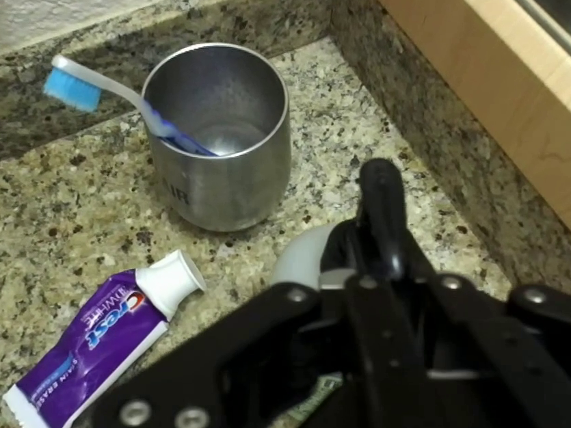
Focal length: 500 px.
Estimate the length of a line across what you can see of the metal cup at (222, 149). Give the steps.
Actual span ≈ 11.3 cm
Edges: (207, 43), (235, 230)
Span in pixels = √((235 - 207)² + (230 - 43)²) = 189 px
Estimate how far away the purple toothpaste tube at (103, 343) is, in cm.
28.4
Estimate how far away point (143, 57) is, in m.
0.358
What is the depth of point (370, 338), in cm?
9.8
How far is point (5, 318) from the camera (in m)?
0.318
